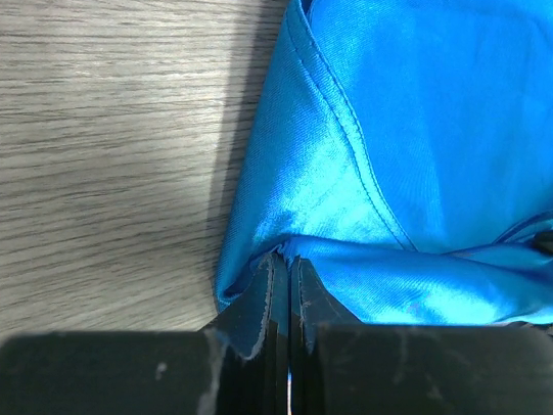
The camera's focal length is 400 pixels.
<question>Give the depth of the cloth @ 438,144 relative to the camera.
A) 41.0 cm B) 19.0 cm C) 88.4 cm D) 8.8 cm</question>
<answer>B</answer>
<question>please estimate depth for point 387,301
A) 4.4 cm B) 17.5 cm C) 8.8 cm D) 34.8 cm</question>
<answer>B</answer>
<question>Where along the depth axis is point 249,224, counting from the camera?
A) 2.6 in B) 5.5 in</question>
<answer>B</answer>
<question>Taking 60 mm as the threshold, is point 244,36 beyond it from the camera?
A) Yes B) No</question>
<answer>A</answer>
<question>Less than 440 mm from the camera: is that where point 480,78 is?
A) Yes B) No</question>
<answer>A</answer>
